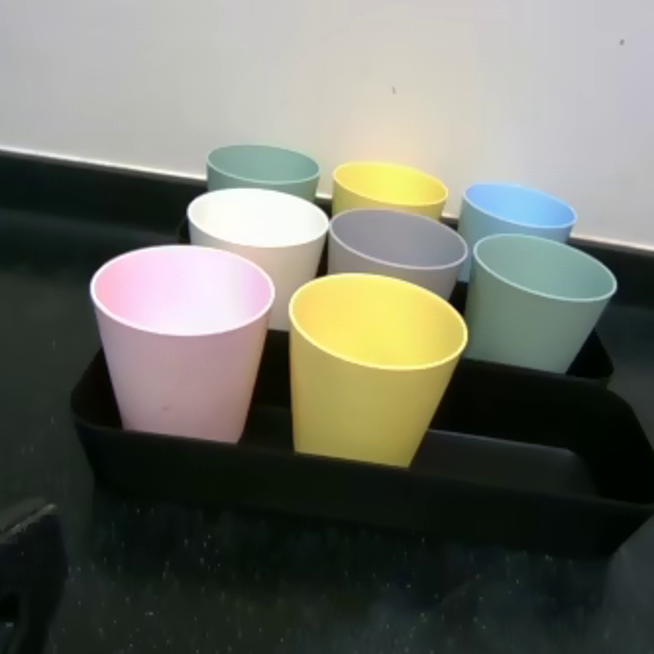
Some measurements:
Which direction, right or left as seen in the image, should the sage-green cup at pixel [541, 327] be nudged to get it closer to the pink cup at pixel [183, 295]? left
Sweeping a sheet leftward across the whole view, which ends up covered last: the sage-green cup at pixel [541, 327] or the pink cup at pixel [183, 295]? the pink cup
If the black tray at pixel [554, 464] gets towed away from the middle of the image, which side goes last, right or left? left
